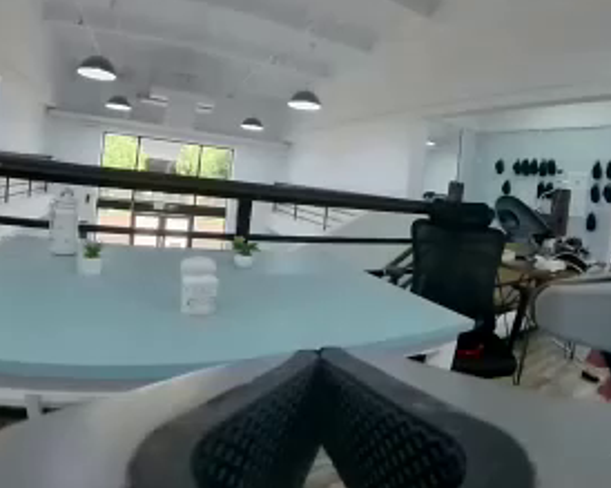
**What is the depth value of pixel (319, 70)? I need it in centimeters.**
586.5 centimeters

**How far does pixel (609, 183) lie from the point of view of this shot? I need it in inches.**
147.7 inches

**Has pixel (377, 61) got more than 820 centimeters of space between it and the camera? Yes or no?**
No

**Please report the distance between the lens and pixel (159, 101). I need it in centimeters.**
604.4 centimeters

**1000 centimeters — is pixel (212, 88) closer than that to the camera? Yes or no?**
Yes

